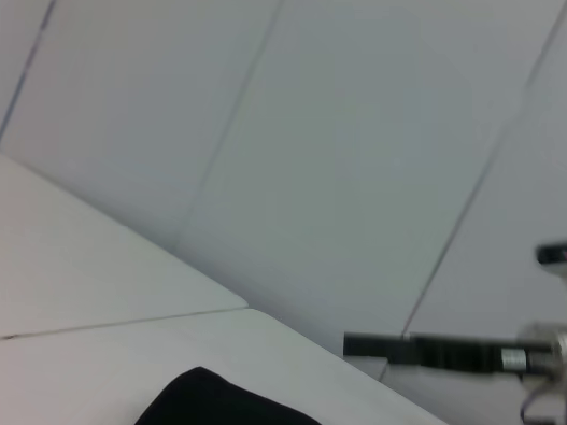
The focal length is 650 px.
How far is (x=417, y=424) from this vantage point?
77.2 centimetres

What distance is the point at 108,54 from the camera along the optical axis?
1040 millimetres

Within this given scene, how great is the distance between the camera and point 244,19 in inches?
38.08

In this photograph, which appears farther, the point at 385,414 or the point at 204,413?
the point at 385,414

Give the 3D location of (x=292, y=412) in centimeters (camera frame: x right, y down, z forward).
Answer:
(0.6, 15.0, 49.4)

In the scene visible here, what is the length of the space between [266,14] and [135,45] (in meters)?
0.220

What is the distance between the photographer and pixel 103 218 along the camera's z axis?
38.82 inches

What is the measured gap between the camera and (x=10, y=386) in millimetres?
444

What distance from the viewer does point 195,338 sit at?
0.700m

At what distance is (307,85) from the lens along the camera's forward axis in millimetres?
934

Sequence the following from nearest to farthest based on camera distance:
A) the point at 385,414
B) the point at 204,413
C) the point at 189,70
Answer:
the point at 204,413 → the point at 385,414 → the point at 189,70

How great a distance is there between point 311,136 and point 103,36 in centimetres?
38.7

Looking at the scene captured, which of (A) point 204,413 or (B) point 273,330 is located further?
(B) point 273,330

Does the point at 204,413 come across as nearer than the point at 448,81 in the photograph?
Yes

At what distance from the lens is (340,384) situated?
30.65 inches

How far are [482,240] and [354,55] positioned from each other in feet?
0.996

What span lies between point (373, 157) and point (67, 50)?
538 mm

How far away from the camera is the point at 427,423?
31.27 inches

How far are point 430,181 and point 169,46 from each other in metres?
0.447

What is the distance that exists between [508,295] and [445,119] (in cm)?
23.7

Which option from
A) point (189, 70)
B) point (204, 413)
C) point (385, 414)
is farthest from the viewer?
point (189, 70)

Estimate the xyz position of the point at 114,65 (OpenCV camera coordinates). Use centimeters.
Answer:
(-26.8, -23.5, 103.6)

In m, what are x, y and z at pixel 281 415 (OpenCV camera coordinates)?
(-0.002, 0.148, 0.478)
